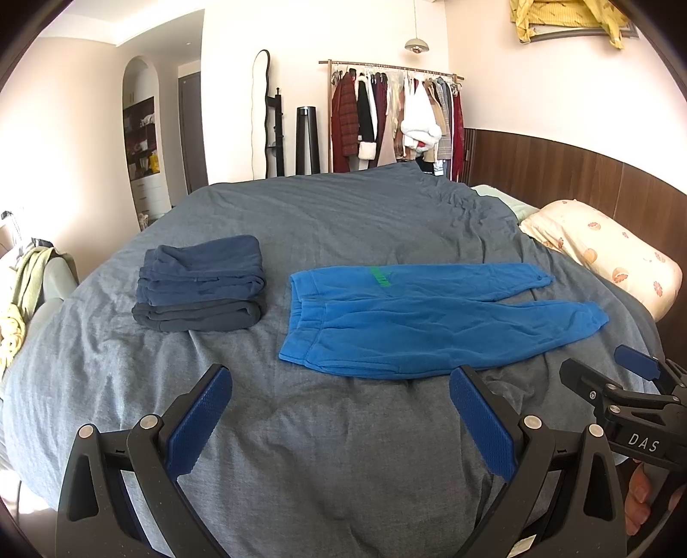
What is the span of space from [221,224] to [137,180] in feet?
10.999

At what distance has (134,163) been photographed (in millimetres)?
2692

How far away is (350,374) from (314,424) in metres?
0.095

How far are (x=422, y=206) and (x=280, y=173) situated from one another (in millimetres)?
1387

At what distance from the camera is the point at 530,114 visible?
90.0 centimetres

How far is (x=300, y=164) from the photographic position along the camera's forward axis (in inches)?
74.11

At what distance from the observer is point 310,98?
5.306 feet

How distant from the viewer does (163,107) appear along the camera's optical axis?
7.286ft

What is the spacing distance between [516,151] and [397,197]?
2.723ft

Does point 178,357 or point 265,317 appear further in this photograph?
point 265,317

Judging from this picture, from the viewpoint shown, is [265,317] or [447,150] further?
[447,150]

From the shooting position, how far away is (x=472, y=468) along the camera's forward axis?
8.84 inches

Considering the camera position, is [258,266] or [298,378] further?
[258,266]

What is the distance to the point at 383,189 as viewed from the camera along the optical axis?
49.42 inches

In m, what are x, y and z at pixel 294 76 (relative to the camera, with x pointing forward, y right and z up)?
(1.502, -0.353, 1.652)

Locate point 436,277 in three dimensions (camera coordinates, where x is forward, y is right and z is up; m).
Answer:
(0.560, 0.213, 0.033)

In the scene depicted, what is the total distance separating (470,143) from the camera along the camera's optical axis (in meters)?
1.545
